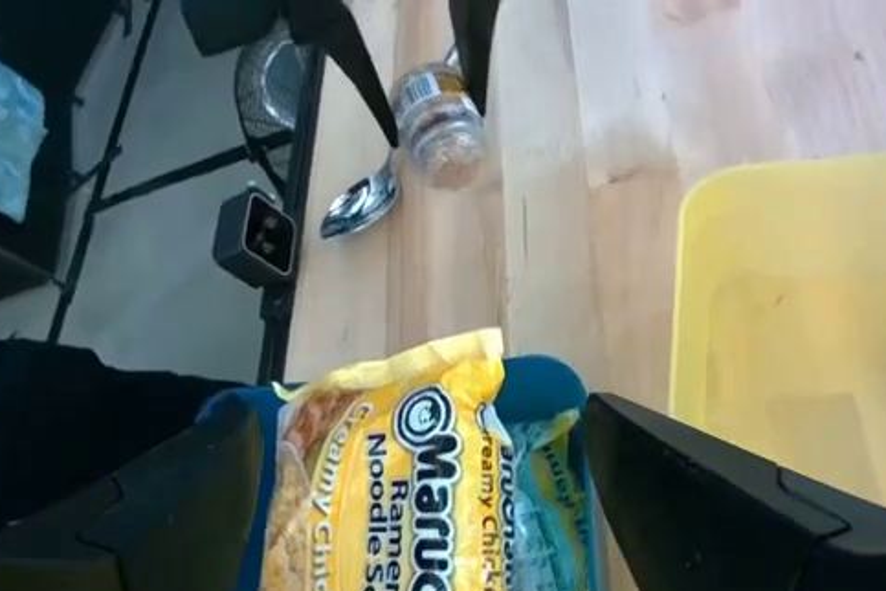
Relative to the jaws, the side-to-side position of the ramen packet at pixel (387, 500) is 8 mm left.
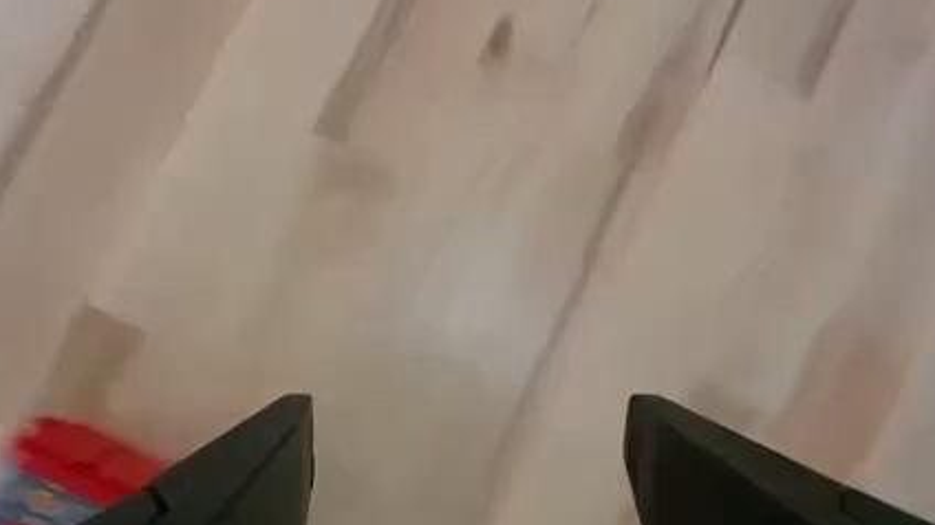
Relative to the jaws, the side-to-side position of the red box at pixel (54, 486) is 118 mm left.
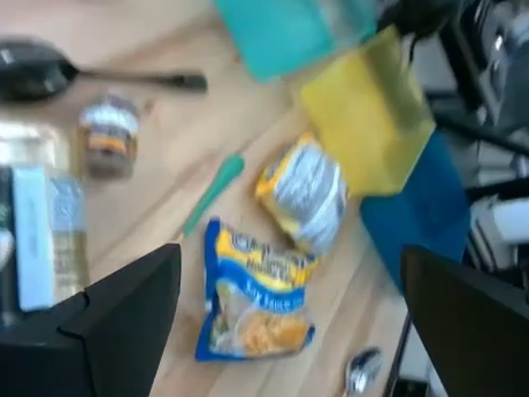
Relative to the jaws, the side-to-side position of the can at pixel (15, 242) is 130 mm left.
